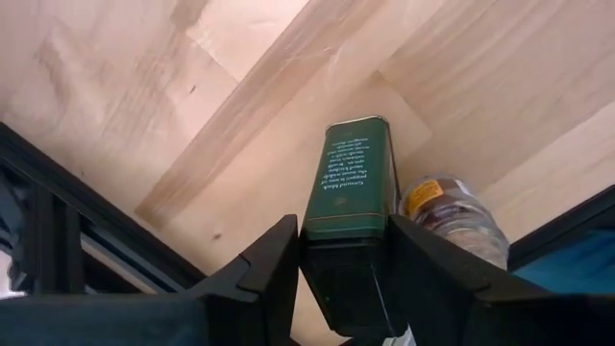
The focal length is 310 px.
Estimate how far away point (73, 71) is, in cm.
17.4
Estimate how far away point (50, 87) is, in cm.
18.0
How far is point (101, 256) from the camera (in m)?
0.22
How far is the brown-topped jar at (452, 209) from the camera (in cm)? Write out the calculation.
Real span ≈ 5.1 cm
Endpoints: (412, 188), (507, 238)
Apparent span = √((507 - 412)² + (238 - 188)²) = 107 px
Distance = focal length · real span / apparent span = 310 · 5.1 / 107 = 14.8 cm
